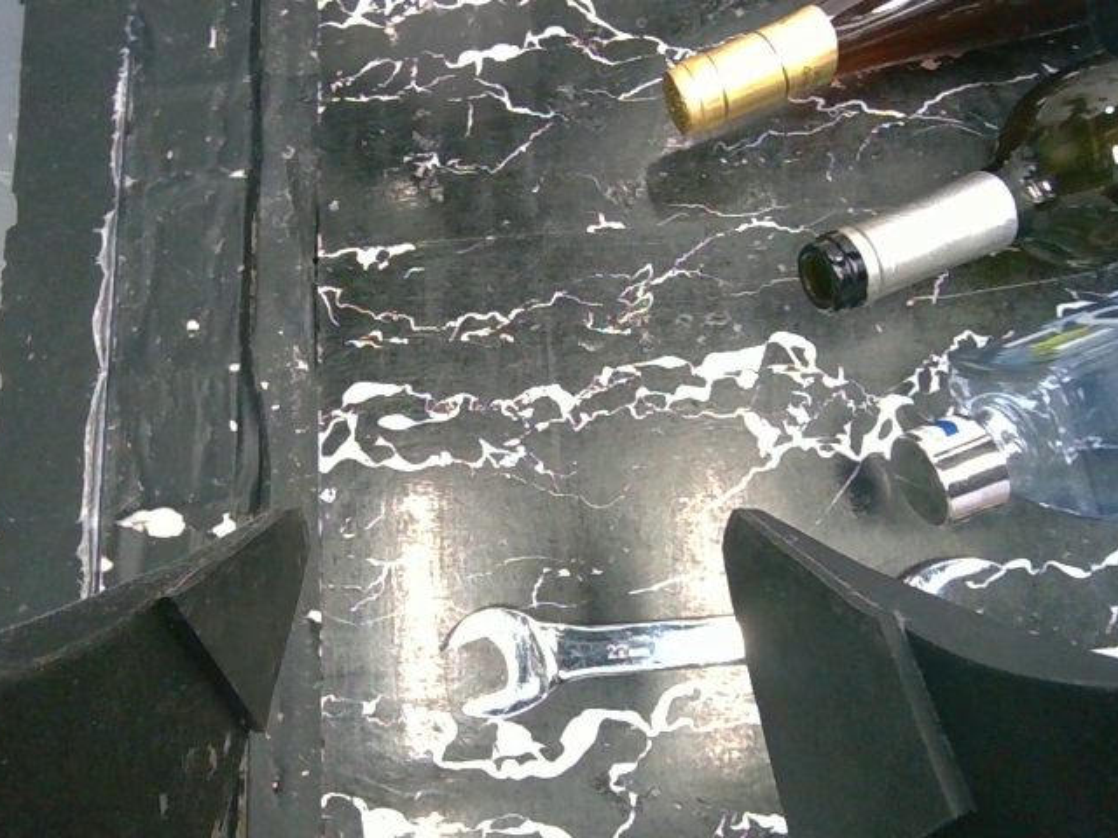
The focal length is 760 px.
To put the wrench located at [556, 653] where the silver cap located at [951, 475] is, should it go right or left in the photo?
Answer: right
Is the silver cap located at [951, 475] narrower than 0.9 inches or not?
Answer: no
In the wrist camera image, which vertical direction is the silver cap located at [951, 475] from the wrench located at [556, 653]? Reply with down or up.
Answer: up
